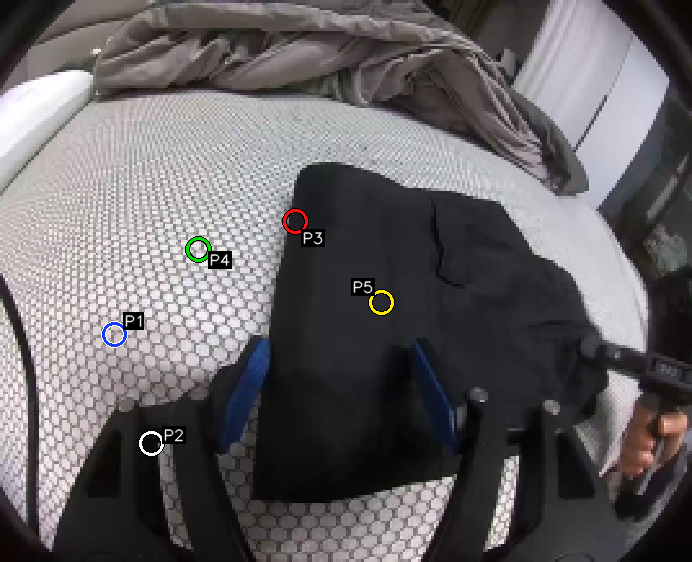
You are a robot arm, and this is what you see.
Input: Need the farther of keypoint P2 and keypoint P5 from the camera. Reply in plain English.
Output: Between keypoint P2 and keypoint P5, the more distant from the lens is keypoint P5.
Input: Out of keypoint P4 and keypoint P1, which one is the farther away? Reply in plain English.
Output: Between keypoint P4 and keypoint P1, the greater distance from the camera belongs to keypoint P4.
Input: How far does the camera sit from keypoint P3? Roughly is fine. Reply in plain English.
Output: The camera is separated from keypoint P3 by 0.15 m.
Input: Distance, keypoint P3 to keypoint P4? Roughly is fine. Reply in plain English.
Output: Straight-line distance, keypoint P3 to keypoint P4: 0.07 m.
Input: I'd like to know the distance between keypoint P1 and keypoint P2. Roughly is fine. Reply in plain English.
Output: The actual distance between keypoint P1 and keypoint P2 is close to 0.09 m.
